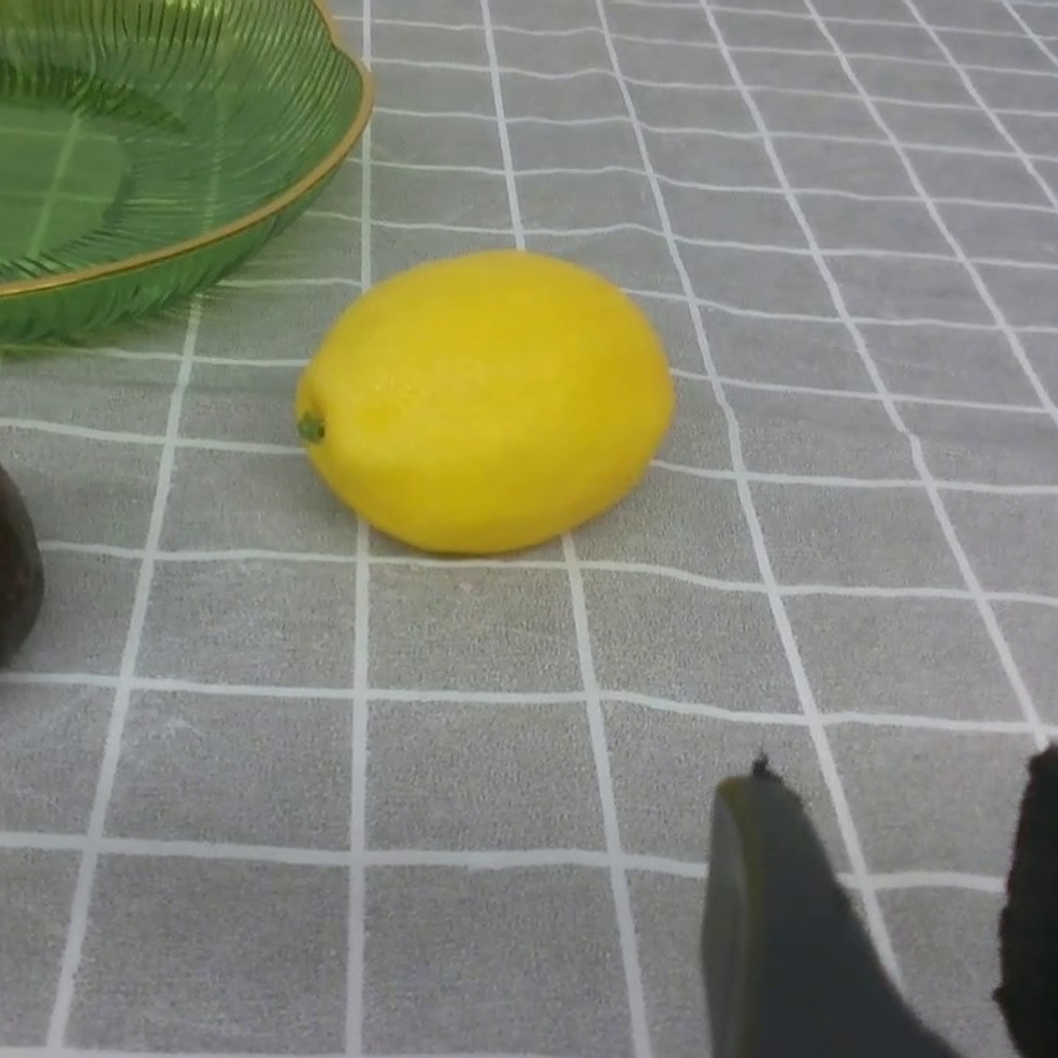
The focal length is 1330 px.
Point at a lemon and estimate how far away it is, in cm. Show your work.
Position in the image: (487, 401)
Opposite edges: (326, 481), (648, 320)
Span in pixels = √((648 − 326)² + (481 − 320)²) = 360 px
Actual span ≈ 8.0 cm
Depth = focal length × actual span ÷ span in pixels = 1330 × 8.0 ÷ 360 = 29.6 cm
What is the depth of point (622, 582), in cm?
31.3
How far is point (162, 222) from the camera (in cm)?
41.2
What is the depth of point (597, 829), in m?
0.261
